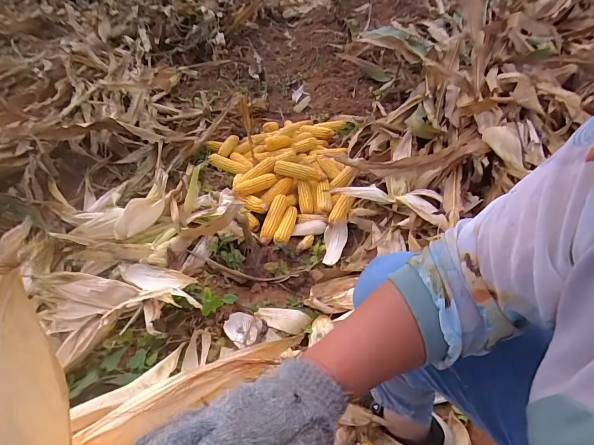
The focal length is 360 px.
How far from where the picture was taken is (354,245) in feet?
4.019

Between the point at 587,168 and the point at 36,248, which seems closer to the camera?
the point at 587,168

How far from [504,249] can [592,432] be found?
13.2 cm

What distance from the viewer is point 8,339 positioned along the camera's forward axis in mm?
233

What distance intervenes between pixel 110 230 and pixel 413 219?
3.103 feet

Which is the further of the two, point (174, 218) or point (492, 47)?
point (492, 47)

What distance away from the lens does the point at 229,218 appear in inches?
42.29

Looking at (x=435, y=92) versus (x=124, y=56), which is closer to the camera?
(x=435, y=92)

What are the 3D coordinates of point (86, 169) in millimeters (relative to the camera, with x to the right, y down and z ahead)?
(-941, -235, 1606)

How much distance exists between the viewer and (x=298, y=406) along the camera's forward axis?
0.889 feet

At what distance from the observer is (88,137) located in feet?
5.250

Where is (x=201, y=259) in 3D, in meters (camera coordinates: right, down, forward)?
(-0.281, 0.109, 1.067)

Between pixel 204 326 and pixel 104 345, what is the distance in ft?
0.745

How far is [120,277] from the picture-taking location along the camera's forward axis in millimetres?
1046

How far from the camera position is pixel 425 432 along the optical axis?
25.83 inches

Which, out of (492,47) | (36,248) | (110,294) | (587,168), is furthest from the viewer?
(492,47)

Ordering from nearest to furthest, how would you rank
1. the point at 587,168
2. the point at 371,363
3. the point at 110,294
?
1. the point at 587,168
2. the point at 371,363
3. the point at 110,294

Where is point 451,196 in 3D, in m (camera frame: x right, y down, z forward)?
(0.461, -0.078, 1.088)

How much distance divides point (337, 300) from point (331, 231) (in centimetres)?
28.1

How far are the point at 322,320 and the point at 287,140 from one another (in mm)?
857

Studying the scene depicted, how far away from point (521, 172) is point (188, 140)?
4.316 feet

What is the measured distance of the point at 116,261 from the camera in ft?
3.519

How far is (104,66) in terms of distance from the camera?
7.249ft
